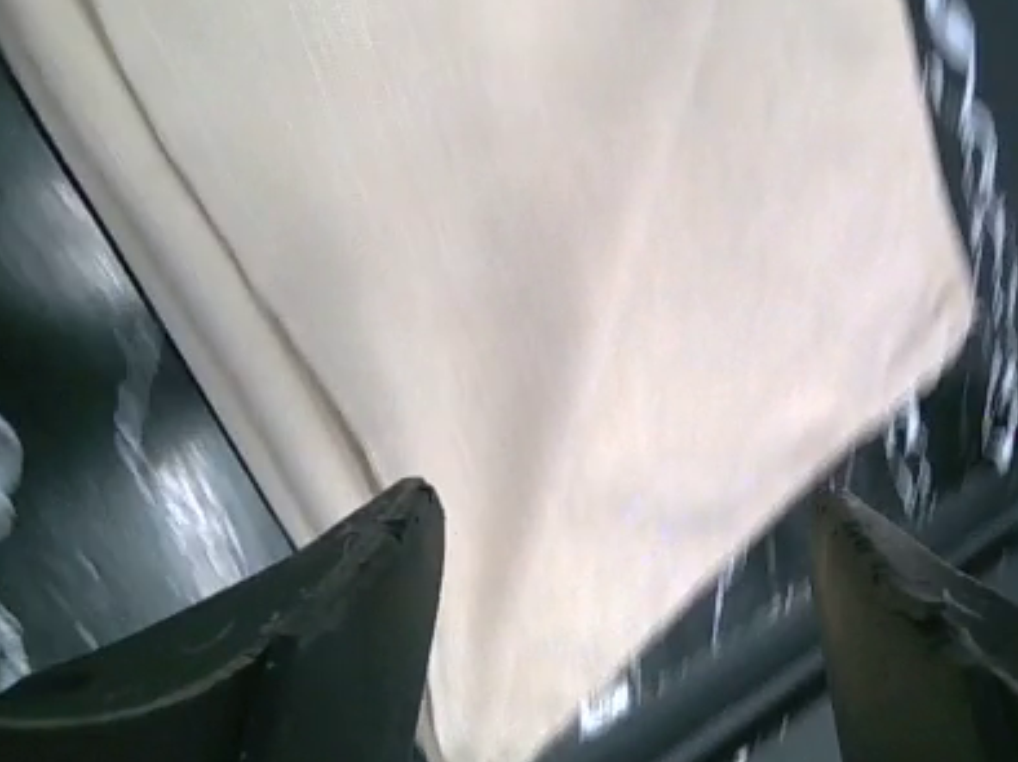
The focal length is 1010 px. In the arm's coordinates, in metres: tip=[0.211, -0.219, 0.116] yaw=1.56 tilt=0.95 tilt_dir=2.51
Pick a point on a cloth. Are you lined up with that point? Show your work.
Cloth: pixel (476, 91)
Going straight down, the gripper lands at: (354, 412)
Error right in the image ≈ 0.031 m
Error up in the image ≈ 0.073 m
Image right, in the arm's axes = (cos(yaw), sin(yaw)) = (cos(1.56), sin(1.56)) = (0.011, 1.000)
Image up, in the arm's axes = (-sin(yaw), cos(yaw)) = (-1.000, 0.011)
Move = error right × image right + error up × image up = 0.031 × (0.011, 1.000) + 0.073 × (-1.000, 0.011) = (-0.073, 0.032) m
New position = tip + move = (0.211, -0.219) + (-0.073, 0.032) = (0.138, -0.187) m
Length of the move = √((-0.073)² + 0.032²) = 0.080 m
Lined up (within 0.02 m)? 0.080 ≥ 0.02, so no
